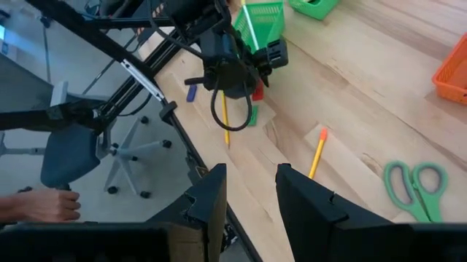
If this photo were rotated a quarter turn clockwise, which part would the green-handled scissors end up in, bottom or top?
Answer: Bottom
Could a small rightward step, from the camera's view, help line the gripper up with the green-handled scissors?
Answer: Yes
